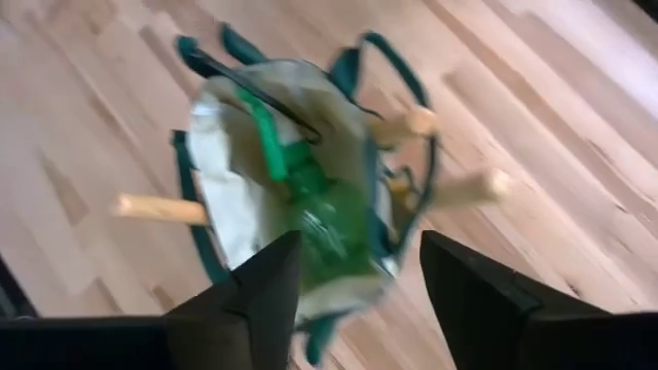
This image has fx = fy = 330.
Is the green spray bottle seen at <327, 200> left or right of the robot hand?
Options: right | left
left
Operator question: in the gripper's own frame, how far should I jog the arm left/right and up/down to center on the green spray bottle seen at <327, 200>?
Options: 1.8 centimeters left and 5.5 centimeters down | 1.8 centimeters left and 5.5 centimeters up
1.8 centimeters left and 5.5 centimeters down
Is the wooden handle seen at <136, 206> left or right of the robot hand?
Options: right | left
left
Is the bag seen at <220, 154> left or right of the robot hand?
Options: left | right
left
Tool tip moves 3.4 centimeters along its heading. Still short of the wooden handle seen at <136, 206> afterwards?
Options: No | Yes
Yes
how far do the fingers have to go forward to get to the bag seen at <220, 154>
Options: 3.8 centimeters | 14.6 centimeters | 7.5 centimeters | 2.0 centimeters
14.6 centimeters
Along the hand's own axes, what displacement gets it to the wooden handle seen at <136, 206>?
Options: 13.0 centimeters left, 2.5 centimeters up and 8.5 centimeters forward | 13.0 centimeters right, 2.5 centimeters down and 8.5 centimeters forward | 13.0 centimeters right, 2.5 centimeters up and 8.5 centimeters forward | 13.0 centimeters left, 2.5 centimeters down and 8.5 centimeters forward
13.0 centimeters left, 2.5 centimeters down and 8.5 centimeters forward
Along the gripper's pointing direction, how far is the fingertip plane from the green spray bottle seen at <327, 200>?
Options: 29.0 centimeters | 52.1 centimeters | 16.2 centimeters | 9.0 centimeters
16.2 centimeters
